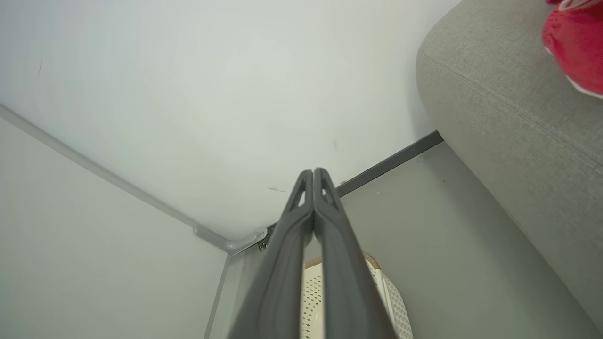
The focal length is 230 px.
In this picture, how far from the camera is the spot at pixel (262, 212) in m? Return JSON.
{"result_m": 0.828}
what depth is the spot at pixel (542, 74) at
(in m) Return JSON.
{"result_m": 0.198}
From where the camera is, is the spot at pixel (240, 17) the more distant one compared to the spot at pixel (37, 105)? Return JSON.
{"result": false}
